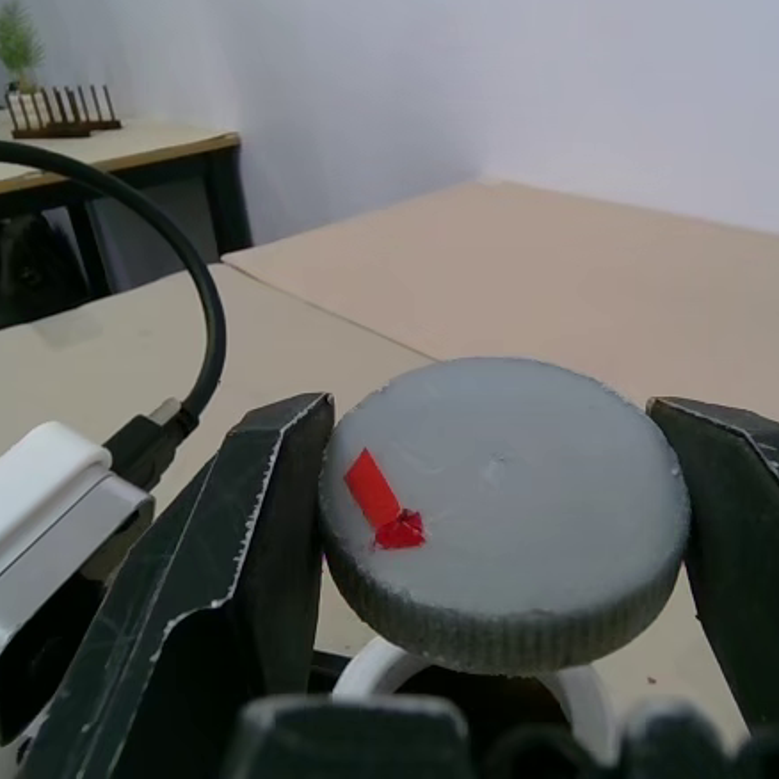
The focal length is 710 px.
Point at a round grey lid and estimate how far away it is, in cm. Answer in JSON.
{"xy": [504, 502], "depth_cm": 8.2}
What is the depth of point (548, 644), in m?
0.072
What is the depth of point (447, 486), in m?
0.084
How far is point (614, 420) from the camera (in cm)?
9.4
